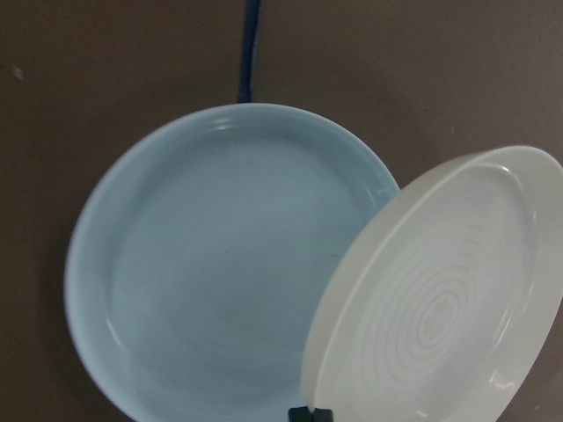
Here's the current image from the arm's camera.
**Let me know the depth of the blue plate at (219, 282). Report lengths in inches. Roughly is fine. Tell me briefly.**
The depth of the blue plate at (219, 282) is 9 inches.

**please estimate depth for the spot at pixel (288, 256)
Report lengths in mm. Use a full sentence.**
Along the camera's viewing axis, the spot at pixel (288, 256) is 237 millimetres out.

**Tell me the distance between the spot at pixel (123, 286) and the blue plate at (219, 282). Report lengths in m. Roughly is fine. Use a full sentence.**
As the crow flies, the spot at pixel (123, 286) to the blue plate at (219, 282) is 0.05 metres.

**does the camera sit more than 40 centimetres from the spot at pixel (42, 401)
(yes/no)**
no

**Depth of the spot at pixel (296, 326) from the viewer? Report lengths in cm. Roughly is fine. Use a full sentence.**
The spot at pixel (296, 326) has a depth from the camera of 25 centimetres.

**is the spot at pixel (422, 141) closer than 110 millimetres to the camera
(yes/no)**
no

